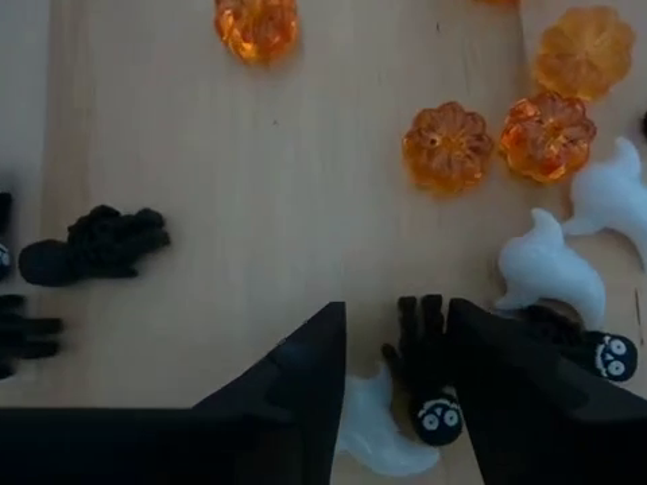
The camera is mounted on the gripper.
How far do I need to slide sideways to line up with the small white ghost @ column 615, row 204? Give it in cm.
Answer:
right 5.4 centimeters
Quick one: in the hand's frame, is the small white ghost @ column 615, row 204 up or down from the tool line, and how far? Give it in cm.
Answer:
up 2.7 centimeters
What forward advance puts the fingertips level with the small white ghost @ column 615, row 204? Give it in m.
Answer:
0.009 meters
